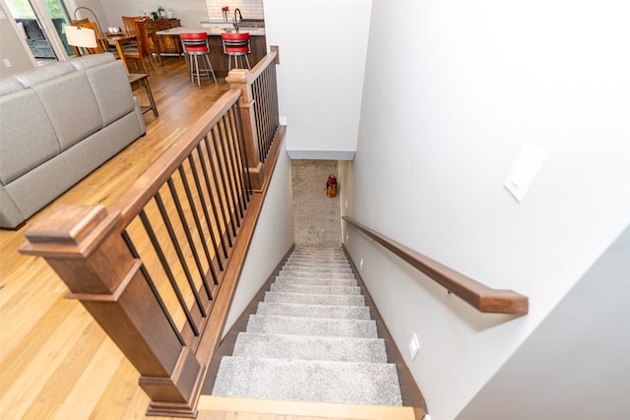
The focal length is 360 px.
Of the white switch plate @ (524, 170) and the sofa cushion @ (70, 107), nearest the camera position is the white switch plate.
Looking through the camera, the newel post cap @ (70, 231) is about 0.66 m away.
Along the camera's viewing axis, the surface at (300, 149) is 3.06 m out.
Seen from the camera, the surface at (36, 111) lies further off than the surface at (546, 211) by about 1.19 m.
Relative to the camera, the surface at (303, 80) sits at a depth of 2.68 m.
